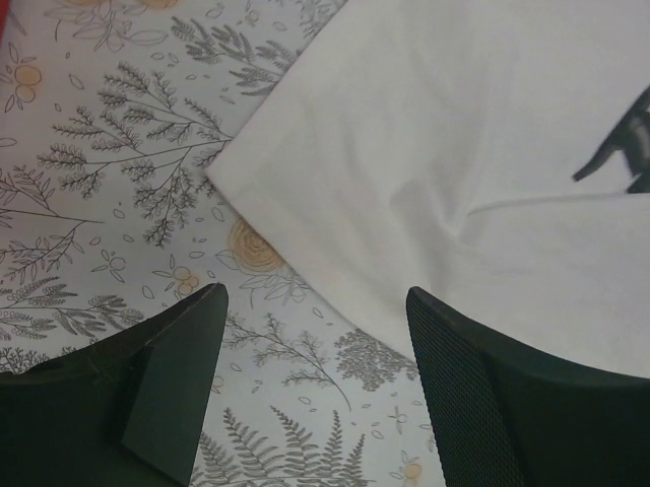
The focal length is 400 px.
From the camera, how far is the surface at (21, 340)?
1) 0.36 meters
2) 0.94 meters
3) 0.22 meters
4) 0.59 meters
3)
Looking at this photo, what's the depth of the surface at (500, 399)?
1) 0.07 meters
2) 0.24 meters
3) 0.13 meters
1)
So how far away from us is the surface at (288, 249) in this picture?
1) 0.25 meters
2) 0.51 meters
1)
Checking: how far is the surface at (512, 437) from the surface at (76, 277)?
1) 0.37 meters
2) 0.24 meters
2)
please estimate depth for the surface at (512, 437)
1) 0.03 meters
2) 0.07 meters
2)
